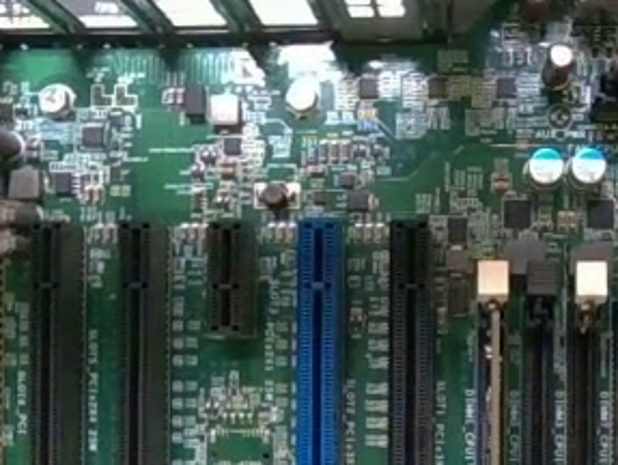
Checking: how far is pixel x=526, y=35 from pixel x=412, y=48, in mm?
Pixel x=526, y=35 and pixel x=412, y=48 are 27 millimetres apart.
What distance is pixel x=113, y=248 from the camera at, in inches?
The camera sees pixel x=113, y=248 at a depth of 8.2 inches.
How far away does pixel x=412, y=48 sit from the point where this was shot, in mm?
The estimated depth of pixel x=412, y=48 from the camera is 202 millimetres.
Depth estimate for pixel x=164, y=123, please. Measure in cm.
The camera is separated from pixel x=164, y=123 by 21.1 centimetres.
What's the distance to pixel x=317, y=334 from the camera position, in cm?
In camera coordinates, pixel x=317, y=334 has a depth of 18.9 centimetres.
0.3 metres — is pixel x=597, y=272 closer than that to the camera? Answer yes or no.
yes
